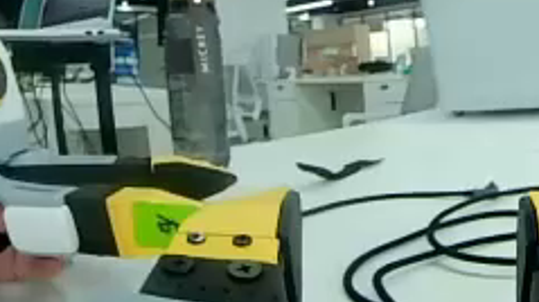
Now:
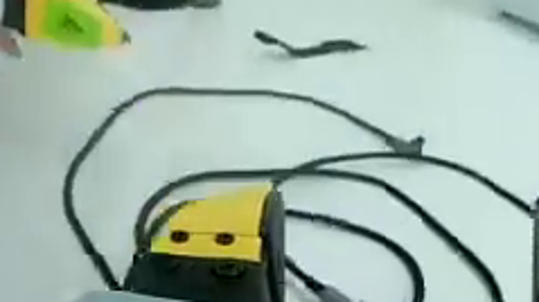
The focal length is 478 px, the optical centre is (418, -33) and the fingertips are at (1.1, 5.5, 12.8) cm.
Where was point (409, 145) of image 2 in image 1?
[486, 189]
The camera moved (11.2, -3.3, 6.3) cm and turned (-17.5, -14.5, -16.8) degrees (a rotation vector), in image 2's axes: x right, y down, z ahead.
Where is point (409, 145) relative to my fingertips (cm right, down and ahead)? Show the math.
In image 1: (486, 189)
Lens distortion: large, but it mostly cancels out here
Without the rotation = (486, 189) rotated by (17.5, 14.5, 16.8) degrees = (557, 64)
Disparity in x = 557 − 409 = 148 px
Pixels from centre = 557 − 418 = 139 px
Depth = (focal length × move right − pixels from centre × move ahead) / disparity = (478 × 11.2 − 139 × 6.3) / 148 = (5353.6 − 875.7) / 148 = 4477.9 / 148 = 30.3 cm
Right of the camera ≈ -0.6 cm
Down from the camera ≈ 11.8 cm
From the fingertips = (right, down, depth) − fingertips = (-0.6, 11.8, 30.3) − (1.1, 5.5, 12.8) = (-1.7, 6.3, 17.5) cm
Between the fingers? no
